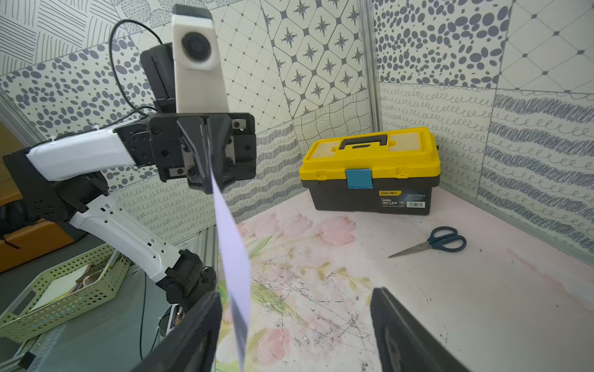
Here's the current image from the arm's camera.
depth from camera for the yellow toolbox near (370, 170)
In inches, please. 20.8 inches
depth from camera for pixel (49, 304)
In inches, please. 23.3 inches
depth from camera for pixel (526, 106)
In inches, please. 16.0 inches
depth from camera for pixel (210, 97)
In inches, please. 8.1 inches
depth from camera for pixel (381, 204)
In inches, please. 23.3 inches
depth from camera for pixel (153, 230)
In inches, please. 29.9 inches
